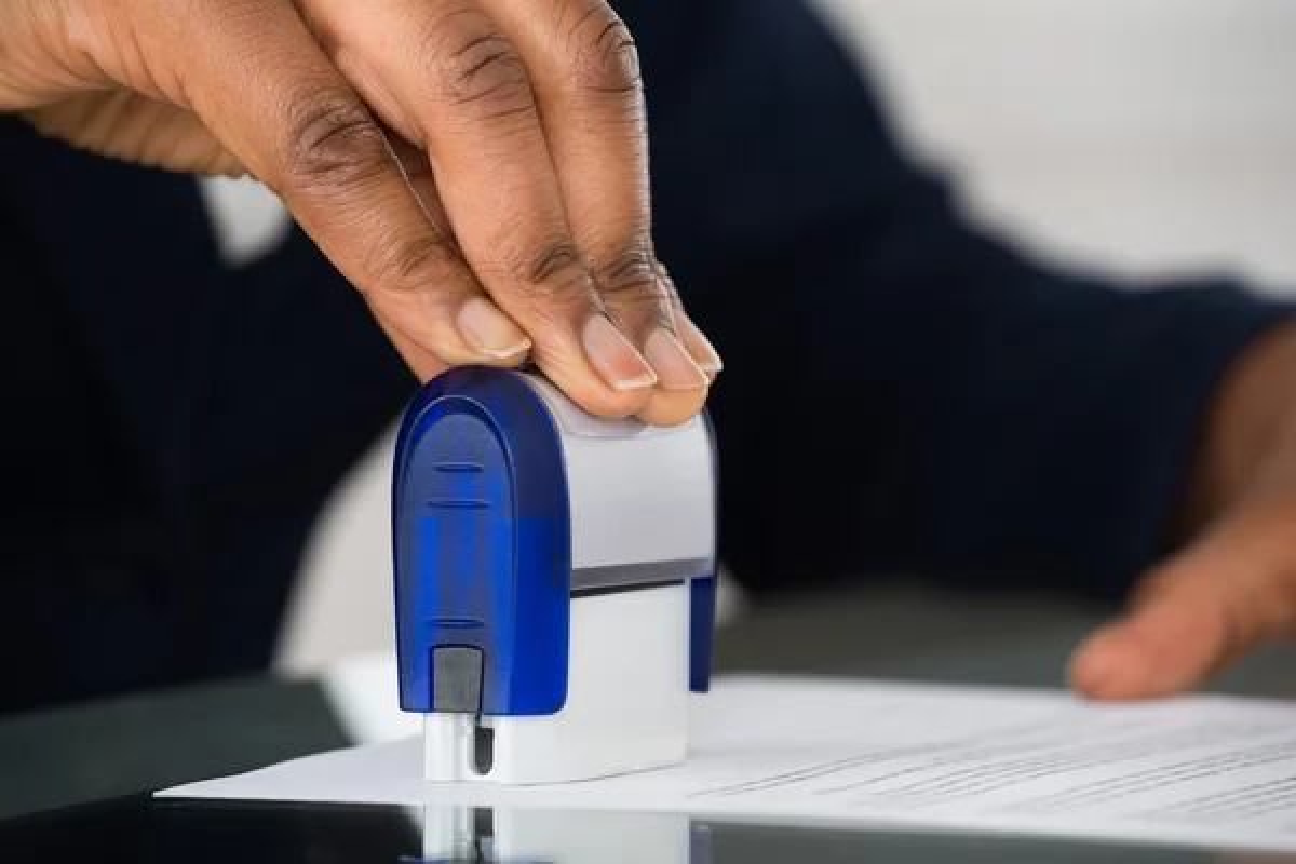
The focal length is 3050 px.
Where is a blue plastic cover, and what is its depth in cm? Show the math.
Position in the image: (482, 541)
Edges: (469, 368), (491, 713)
Apparent size = sqrt((491 - 469)^2 + (713 - 368)^2) = 346 px
Actual size ≈ 6.4 cm
Distance from the camera = focal length * actual size / apparent size = 3050 * 6.4 / 346 = 56.4 cm
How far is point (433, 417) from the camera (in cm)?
56.6
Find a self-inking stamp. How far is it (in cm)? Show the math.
Position in the image: (549, 579)
Edges: (523, 372), (575, 778)
Apparent size = sqrt((575 - 523)^2 + (778 - 372)^2) = 409 px
Actual size ≈ 7.6 cm
Distance from the camera = focal length * actual size / apparent size = 3050 * 7.6 / 409 = 56.7 cm
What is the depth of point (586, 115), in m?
0.591
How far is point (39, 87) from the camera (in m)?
0.642
